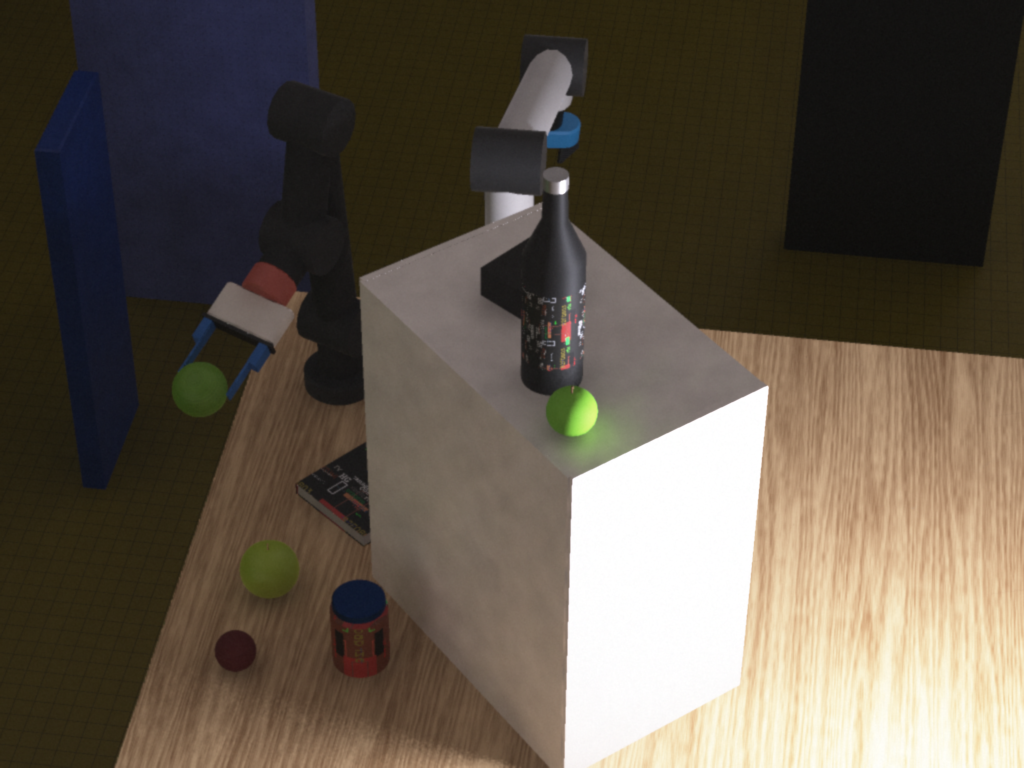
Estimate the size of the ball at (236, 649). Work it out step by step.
Physical size ≈ 5.5 cm
Edge pixels: (236, 630), (236, 671)
Apparent size = 671 - 630 = 41 px
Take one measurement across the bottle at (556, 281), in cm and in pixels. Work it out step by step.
Physical size ≈ 7.4 cm
Edge pixels: (522, 280), (585, 282)
Apparent size = sqrt((585 - 522)^2 + (282 - 280)^2) = 63 px
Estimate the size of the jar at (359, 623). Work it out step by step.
Physical size ≈ 13.4 cm
Edge pixels: (358, 580), (361, 677)
Apparent size = sqrt((361 - 358)^2 + (677 - 580)^2) = 97 px
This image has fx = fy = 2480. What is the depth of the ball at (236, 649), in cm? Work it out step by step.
Distance from the camera = focal length * physical size / apparent size = 2480 * 5.5 / 41 = 332.7 cm
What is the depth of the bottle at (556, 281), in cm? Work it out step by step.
Distance from the camera = focal length * physical size / apparent size = 2480 * 7.4 / 63 = 291.3 cm
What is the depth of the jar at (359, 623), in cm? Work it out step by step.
Distance from the camera = focal length * physical size / apparent size = 2480 * 13.4 / 97 = 342.6 cm
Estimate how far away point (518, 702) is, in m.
3.25
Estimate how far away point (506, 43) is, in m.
6.26
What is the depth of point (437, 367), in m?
3.07
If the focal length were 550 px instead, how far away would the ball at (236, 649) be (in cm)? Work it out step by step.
Distance from the camera = focal length * physical size / apparent size = 550 * 5.5 / 41 = 73.8 cm
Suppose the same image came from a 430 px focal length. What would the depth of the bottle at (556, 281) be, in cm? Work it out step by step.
Distance from the camera = focal length * physical size / apparent size = 430 * 7.4 / 63 = 50.5 cm
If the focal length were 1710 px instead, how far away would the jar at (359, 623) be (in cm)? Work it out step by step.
Distance from the camera = focal length * physical size / apparent size = 1710 * 13.4 / 97 = 236.2 cm
